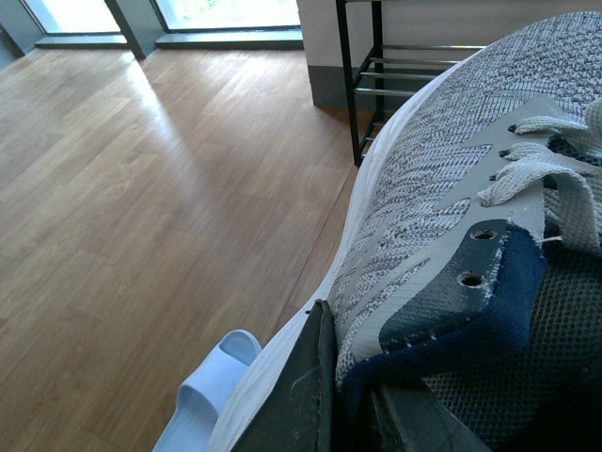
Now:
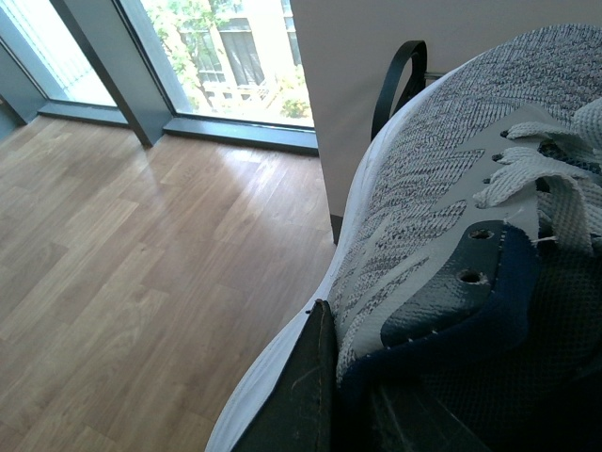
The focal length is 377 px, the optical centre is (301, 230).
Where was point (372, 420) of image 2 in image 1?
on the gripper
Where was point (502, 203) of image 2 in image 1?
moved
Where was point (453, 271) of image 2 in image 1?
on the gripper
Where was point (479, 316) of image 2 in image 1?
on the gripper
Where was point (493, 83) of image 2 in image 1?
moved
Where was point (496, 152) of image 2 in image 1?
moved
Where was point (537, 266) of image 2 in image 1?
on the gripper
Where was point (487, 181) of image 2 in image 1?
moved
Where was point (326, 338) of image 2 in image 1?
on the gripper
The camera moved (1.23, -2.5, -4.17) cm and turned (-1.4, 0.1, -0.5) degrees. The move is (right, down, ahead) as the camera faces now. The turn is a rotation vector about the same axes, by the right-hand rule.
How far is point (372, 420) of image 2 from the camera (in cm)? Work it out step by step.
In image 1: it moves with the camera, so can't triangulate
Depth by eye ≈ 6.5 cm
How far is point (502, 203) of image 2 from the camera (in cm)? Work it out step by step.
In image 1: it moved, so can't triangulate
Depth by eye ≈ 8.8 cm
